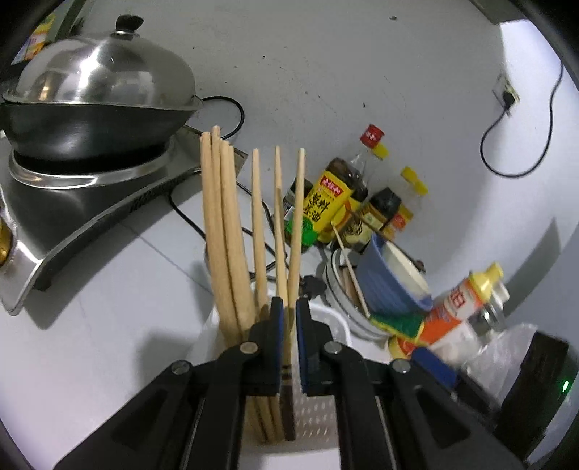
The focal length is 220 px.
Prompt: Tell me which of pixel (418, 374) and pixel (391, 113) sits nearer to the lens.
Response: Pixel (418, 374) is nearer.

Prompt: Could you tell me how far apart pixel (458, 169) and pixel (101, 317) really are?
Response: Close to 683 millimetres.

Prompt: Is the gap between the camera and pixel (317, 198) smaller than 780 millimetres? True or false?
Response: True

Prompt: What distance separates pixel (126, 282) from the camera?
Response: Somewhere near 198 millimetres.

